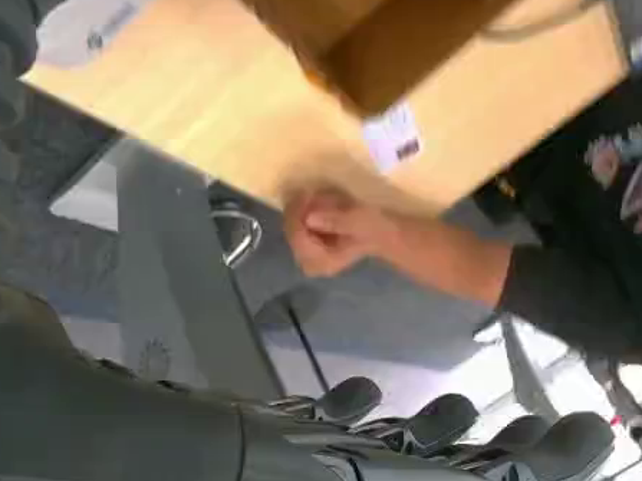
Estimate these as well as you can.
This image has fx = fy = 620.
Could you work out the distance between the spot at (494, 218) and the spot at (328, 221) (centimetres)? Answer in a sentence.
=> The distance from the spot at (494, 218) to the spot at (328, 221) is 46.4 cm.
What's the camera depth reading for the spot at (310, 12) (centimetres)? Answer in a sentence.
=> The distance between the lens and the spot at (310, 12) is 36.9 cm.
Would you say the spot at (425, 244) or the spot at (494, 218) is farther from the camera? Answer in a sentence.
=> As for the spot at (425, 244) and the spot at (494, 218), the farther away is the spot at (494, 218).
